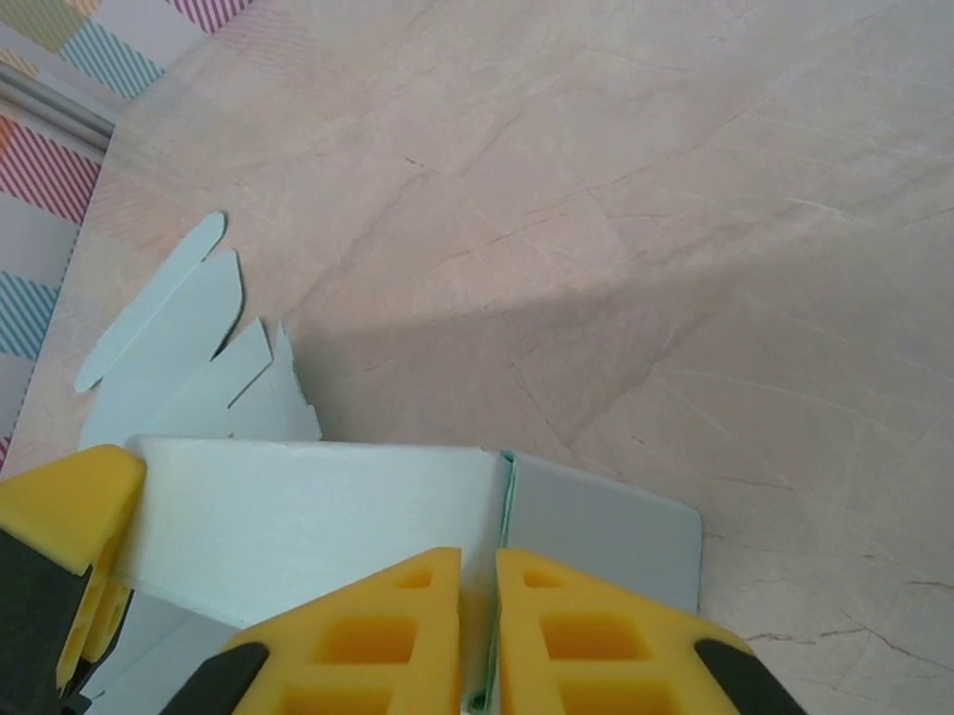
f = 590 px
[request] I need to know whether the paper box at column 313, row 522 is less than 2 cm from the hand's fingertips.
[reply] no
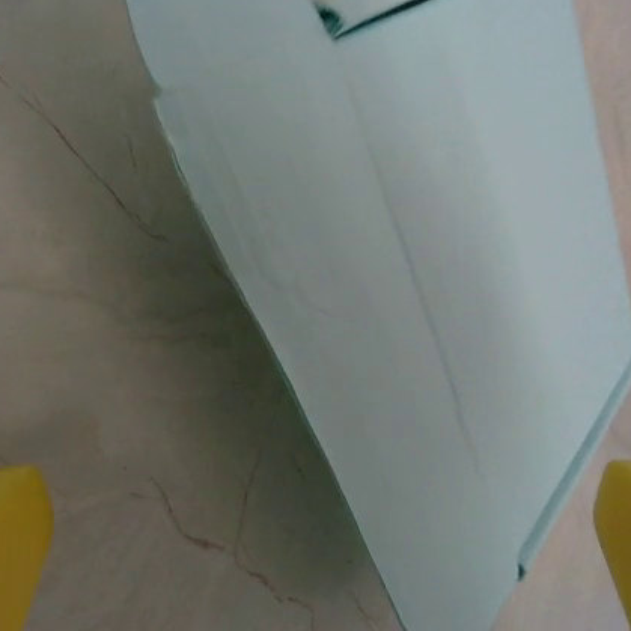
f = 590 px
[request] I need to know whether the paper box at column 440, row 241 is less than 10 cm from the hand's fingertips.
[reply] yes
